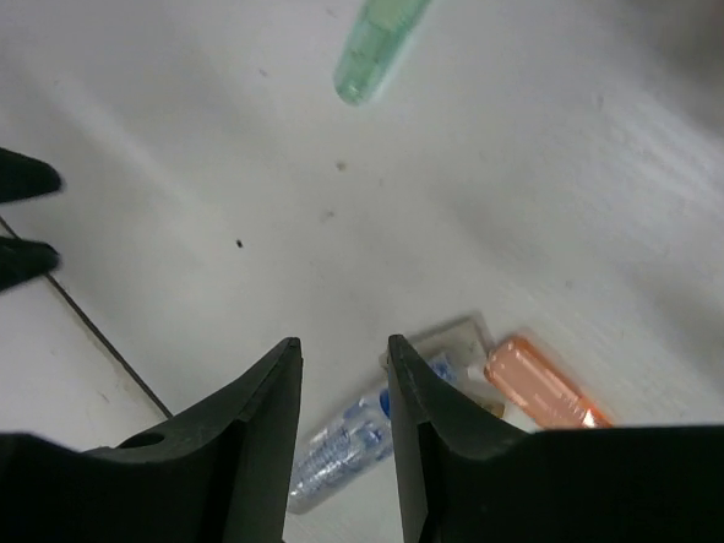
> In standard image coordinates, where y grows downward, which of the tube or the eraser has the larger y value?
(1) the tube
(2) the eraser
(1) the tube
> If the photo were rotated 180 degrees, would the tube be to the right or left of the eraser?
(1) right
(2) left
(1) right
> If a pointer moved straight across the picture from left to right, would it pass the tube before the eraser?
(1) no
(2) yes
(2) yes
